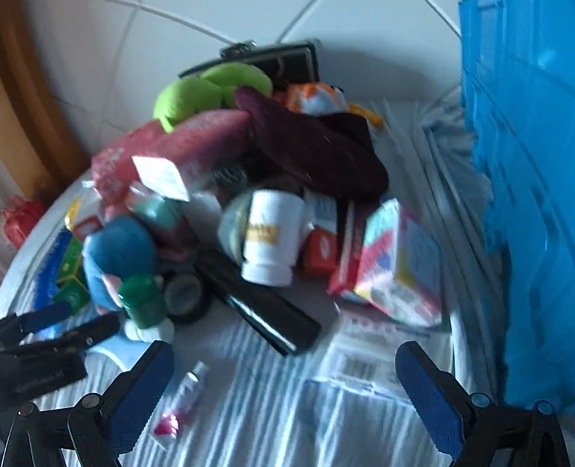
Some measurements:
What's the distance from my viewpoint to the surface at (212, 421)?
Roughly 17 centimeters.
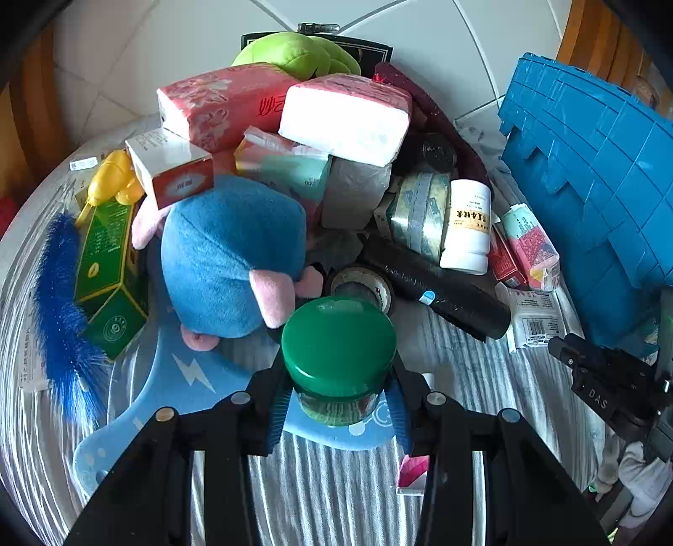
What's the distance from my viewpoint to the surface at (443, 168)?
Roughly 18 centimeters.
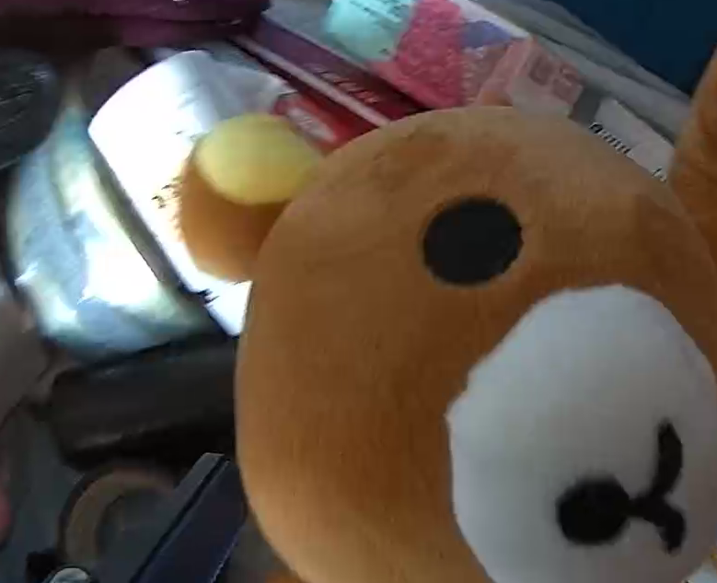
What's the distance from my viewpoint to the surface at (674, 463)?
Roughly 6 centimeters.
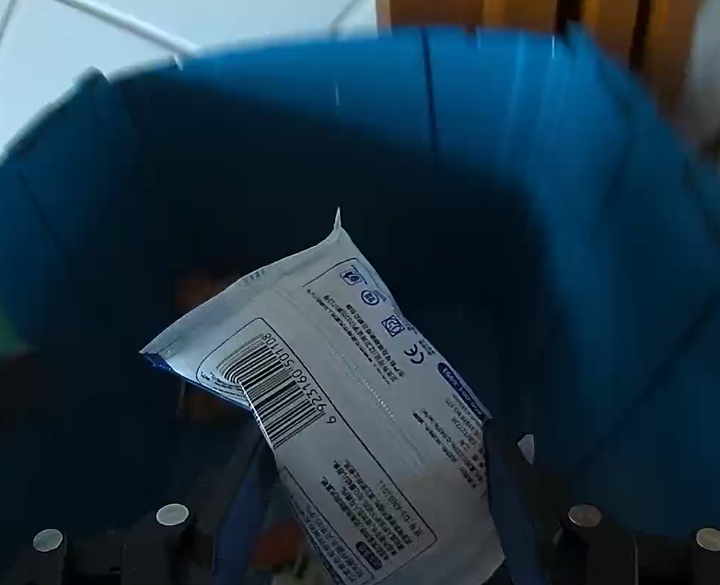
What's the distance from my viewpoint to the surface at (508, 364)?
Roughly 40 centimeters.
